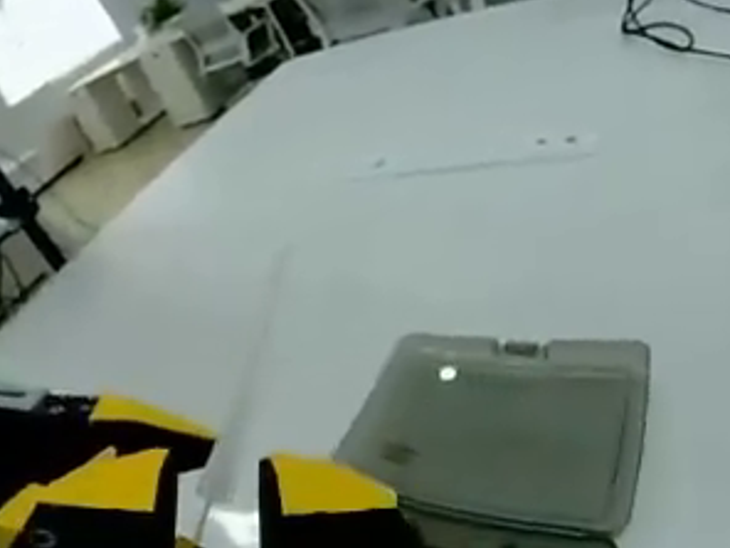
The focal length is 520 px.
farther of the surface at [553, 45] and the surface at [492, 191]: The surface at [553, 45].
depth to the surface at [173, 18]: 3402 mm.
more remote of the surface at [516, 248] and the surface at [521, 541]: The surface at [516, 248].
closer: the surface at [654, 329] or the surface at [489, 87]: The surface at [654, 329].
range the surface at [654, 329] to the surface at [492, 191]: 227 mm.
